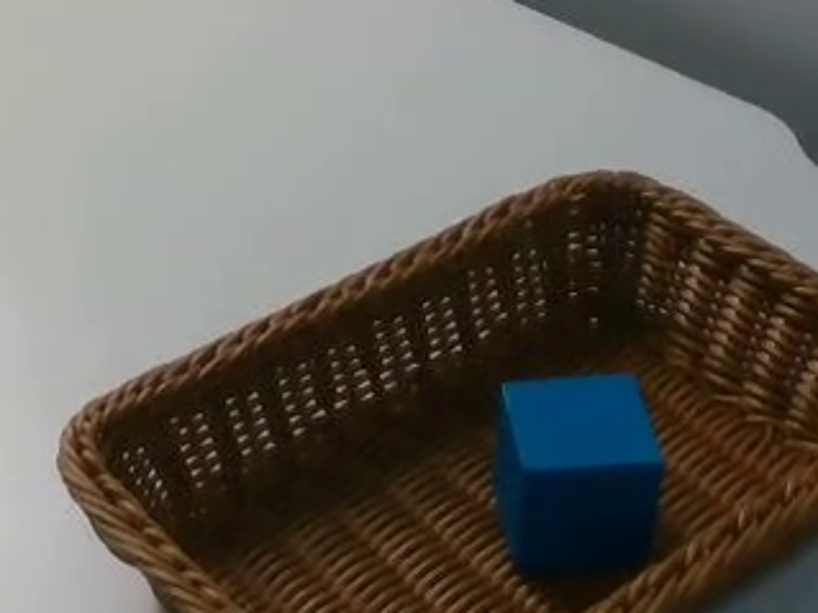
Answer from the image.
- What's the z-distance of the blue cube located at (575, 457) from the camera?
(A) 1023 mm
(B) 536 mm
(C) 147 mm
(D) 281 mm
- B
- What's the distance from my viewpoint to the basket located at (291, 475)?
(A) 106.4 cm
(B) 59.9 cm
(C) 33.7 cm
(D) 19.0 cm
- B
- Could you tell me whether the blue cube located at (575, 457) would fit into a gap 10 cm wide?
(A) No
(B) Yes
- B
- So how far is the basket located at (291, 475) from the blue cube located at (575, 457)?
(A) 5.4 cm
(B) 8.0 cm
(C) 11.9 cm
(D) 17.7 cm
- C
